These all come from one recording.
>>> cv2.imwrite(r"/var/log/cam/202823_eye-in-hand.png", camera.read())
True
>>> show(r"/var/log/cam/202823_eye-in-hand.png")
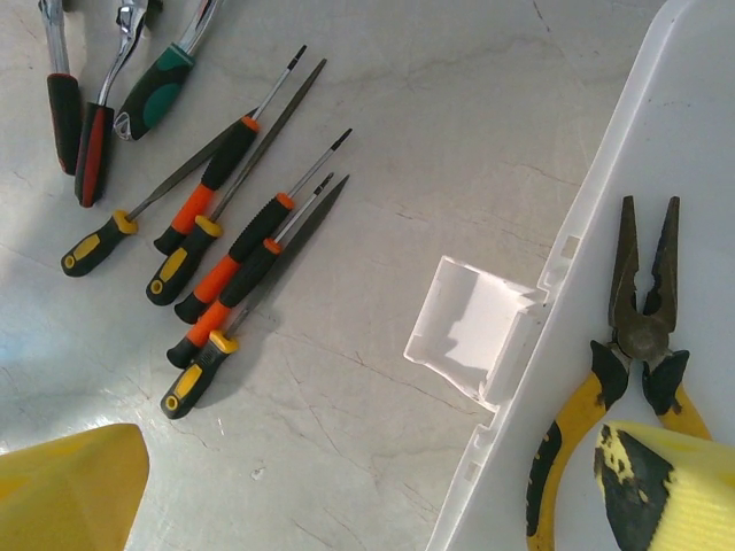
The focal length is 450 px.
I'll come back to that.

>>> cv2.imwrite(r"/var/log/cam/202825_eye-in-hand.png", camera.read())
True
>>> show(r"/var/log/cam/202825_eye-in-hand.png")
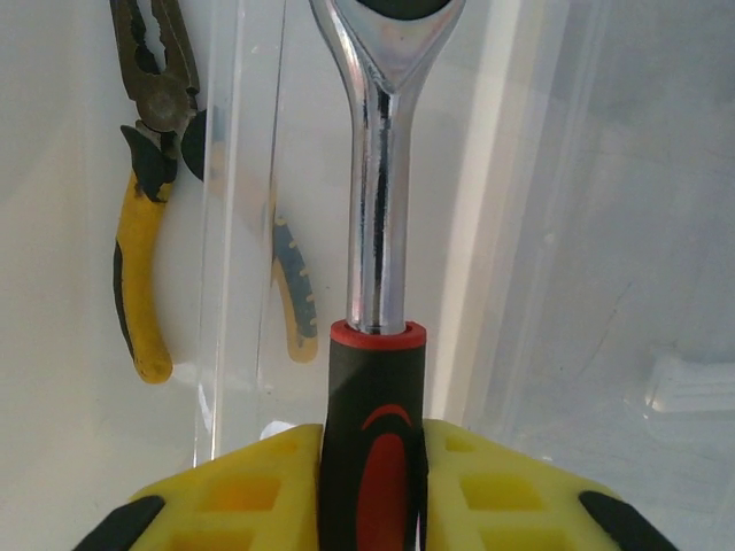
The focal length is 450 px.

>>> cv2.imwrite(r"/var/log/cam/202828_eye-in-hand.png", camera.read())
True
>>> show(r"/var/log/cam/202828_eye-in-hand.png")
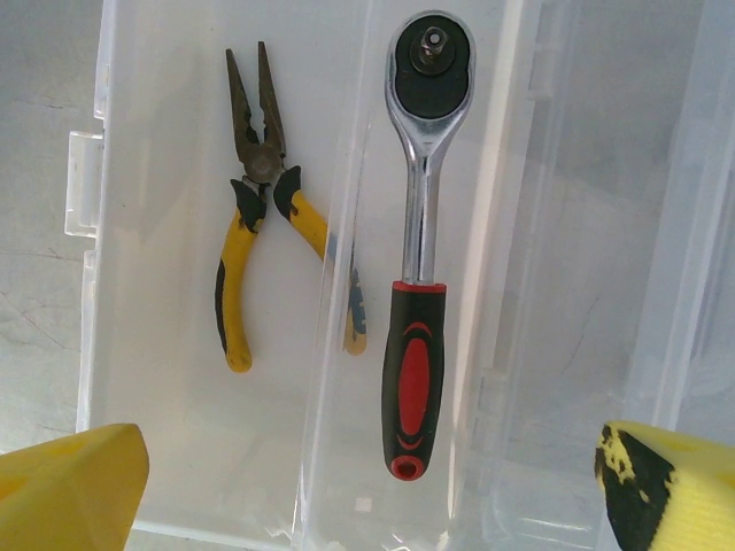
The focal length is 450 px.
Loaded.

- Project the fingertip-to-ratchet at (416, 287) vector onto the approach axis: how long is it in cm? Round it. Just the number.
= 6
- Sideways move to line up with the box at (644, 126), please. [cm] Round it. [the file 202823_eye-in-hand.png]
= 12 right
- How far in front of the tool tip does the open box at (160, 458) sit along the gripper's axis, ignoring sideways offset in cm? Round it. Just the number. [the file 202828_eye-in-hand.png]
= 11
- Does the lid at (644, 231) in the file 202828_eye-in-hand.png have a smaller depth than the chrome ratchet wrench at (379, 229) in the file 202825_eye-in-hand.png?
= no
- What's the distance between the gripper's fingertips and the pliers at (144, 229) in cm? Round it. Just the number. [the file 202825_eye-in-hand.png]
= 12
